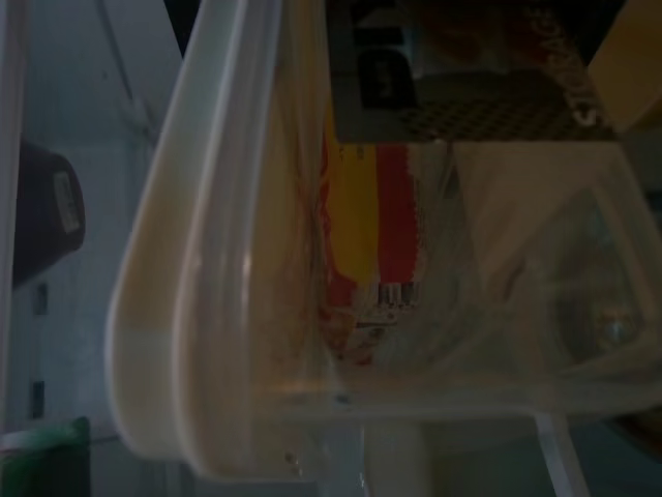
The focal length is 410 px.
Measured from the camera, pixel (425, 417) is 10.4 cm away.
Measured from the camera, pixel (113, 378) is 5.4 cm away.
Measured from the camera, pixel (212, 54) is 6.4 cm away.
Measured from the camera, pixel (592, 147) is 5.6 cm away.
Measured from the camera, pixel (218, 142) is 6.1 cm away.
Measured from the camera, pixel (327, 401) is 8.6 cm away.
